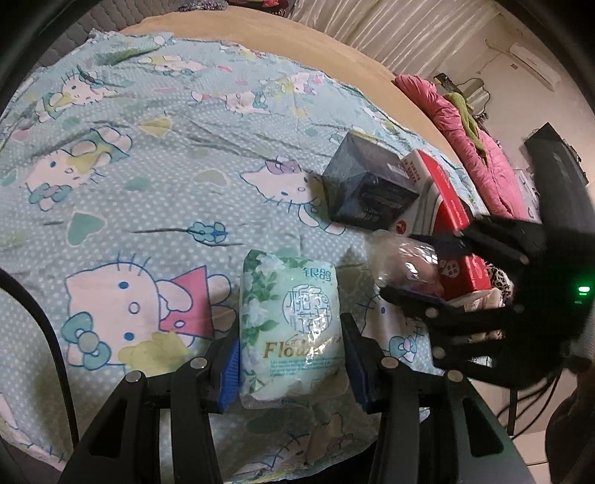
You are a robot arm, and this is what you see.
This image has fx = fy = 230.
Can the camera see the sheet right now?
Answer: Yep
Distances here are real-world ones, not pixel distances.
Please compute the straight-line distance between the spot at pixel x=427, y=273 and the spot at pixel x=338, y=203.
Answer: Approx. 11.1 cm
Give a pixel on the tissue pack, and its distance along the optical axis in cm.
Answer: x=290, y=328, 9.8 cm
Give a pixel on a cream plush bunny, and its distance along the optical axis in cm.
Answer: No cream plush bunny in view
